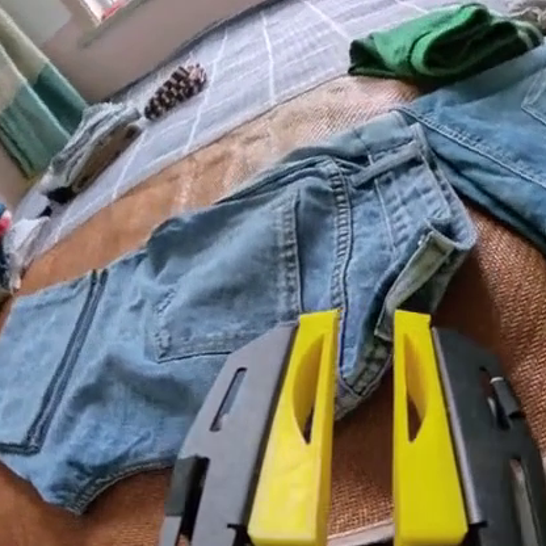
1. Q: distance between the spot at 306,121 and the spot at 234,175 (inches)? Just the number.
6.8
2. The spot at 265,210 is how far from the spot at 528,192 (inches)? Just the number.
11.6
3. which one is more distant the spot at 306,121 or the spot at 525,181
spot at 306,121
4. What depth would a depth sensor at the camera report for the spot at 201,374 (inches)? Just the number.
14.1
5. Depth estimate for the spot at 265,210, please. Give it in inches. Just the number.
17.9
6. Given the spot at 528,192 and the spot at 465,79, return the one closer to the camera.
spot at 528,192
7. I need the actual distance from the spot at 465,79 to the spot at 525,181, not the on-screen one. Give it in inches. Just the number.
10.9
8. Give me the depth of the spot at 234,175. Give it in inches. Just the number.
27.6
